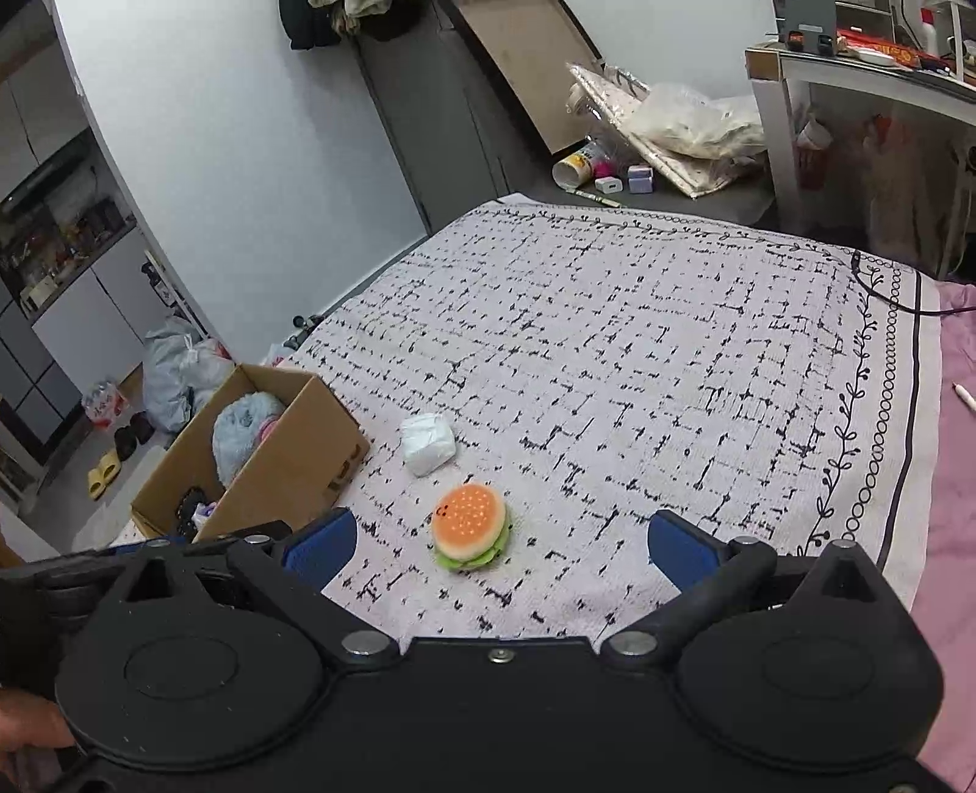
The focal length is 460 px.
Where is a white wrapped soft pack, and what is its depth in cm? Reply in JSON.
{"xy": [429, 444], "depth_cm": 35.3}
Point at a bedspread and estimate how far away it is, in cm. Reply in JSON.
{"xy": [641, 342], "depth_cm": 39.6}
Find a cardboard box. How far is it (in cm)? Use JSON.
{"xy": [293, 449], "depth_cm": 33.2}
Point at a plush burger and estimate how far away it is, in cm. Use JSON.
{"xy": [470, 526], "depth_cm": 28.1}
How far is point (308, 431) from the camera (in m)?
0.344
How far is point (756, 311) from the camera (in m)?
0.368
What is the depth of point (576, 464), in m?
0.321
